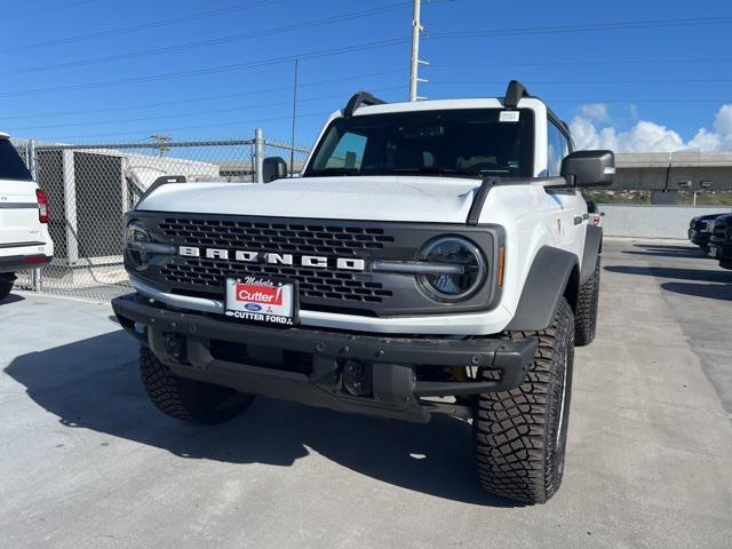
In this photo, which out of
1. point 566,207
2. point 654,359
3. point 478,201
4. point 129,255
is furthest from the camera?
point 654,359

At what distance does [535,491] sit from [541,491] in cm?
3

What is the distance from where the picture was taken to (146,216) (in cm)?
288

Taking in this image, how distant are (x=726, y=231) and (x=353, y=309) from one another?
10299 millimetres

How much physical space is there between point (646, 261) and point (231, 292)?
16.4 m

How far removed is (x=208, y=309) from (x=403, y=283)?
94cm

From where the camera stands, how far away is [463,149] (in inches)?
143

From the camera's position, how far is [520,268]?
2361 mm

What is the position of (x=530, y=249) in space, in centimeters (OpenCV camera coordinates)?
(69, -10, 248)

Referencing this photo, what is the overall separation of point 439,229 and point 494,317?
39 centimetres

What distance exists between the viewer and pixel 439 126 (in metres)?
3.78

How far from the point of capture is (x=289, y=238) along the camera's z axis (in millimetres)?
2467

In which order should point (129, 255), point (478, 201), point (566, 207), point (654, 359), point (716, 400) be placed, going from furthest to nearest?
point (654, 359), point (716, 400), point (566, 207), point (129, 255), point (478, 201)

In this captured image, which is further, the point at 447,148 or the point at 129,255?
the point at 447,148

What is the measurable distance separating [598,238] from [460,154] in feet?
8.74

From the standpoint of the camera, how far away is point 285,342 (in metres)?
2.40

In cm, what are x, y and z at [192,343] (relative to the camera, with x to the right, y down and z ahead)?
(-78, 31, 267)

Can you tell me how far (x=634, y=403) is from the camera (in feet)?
13.8

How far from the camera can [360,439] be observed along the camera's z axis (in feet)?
11.5

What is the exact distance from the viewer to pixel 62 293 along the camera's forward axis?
7859 millimetres

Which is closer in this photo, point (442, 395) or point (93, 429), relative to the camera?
point (442, 395)

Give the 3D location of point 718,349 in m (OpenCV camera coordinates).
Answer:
(3.44, 0.73, 5.79)

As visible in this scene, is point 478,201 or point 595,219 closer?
point 478,201
